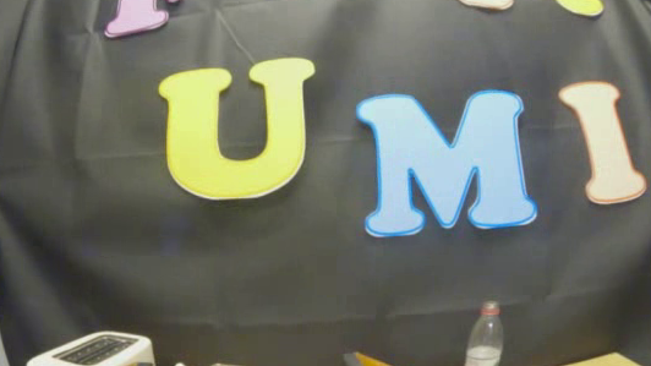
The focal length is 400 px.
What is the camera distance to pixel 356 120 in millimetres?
776

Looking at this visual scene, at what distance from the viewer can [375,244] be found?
2.451ft

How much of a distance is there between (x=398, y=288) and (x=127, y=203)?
0.588 m

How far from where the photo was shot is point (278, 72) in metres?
0.798

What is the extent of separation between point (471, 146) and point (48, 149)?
3.141ft

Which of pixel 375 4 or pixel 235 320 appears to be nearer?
pixel 235 320

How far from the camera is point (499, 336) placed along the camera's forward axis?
56.3 centimetres

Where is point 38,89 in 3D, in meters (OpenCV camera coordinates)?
(-0.731, -0.292, 0.792)

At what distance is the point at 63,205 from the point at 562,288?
110.7 cm

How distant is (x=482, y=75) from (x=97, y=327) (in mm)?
1076

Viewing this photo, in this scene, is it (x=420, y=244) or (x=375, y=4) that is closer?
(x=420, y=244)

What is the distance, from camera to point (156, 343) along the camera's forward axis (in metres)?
0.718

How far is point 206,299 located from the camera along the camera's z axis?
0.730 m

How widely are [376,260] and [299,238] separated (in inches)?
6.24

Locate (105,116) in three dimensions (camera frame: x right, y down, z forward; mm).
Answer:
(-501, -182, 791)

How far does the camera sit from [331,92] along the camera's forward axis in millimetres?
795

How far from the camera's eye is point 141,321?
0.722 meters

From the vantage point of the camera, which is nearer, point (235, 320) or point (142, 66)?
point (235, 320)

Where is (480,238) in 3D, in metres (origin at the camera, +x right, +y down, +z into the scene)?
(0.309, 0.117, 0.722)

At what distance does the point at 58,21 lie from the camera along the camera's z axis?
0.878 meters

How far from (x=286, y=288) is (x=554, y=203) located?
0.589m
